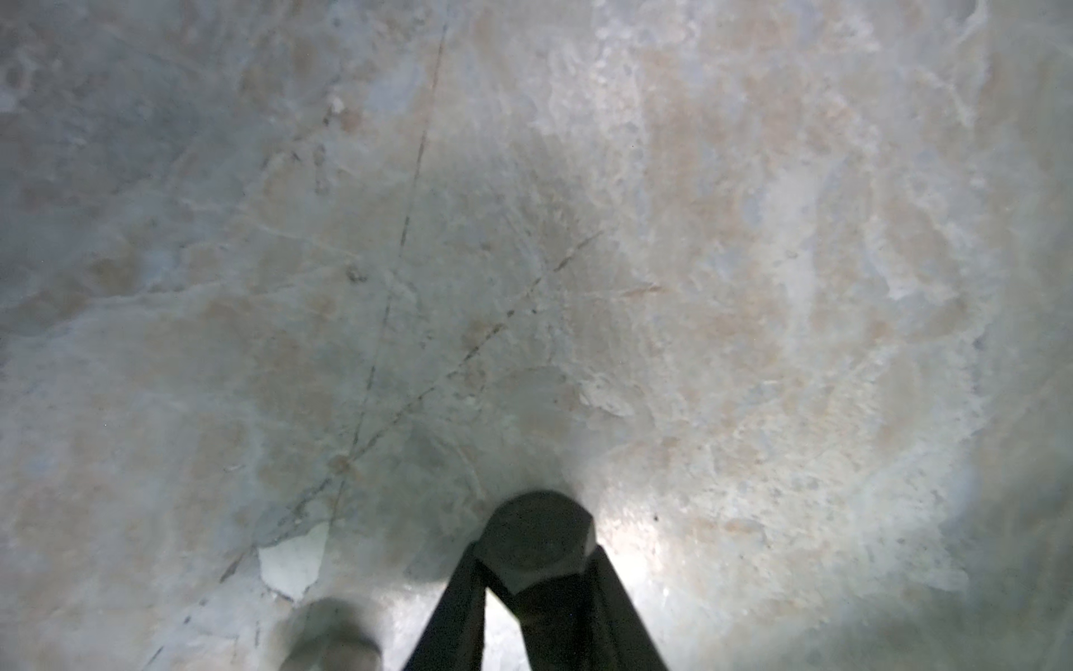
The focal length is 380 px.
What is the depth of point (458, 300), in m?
0.088
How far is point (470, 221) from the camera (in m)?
0.086
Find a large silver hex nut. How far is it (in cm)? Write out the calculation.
Pixel: (538, 539)
Endpoints: (477, 558), (592, 521)
Size in the image = √((592 - 477)² + (558 - 521)²) = 121 px
Real size ≈ 2.7 cm
Distance = focal length × real size / size in the image = 380 × 2.7 / 121 = 8.5 cm
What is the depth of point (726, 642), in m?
0.107
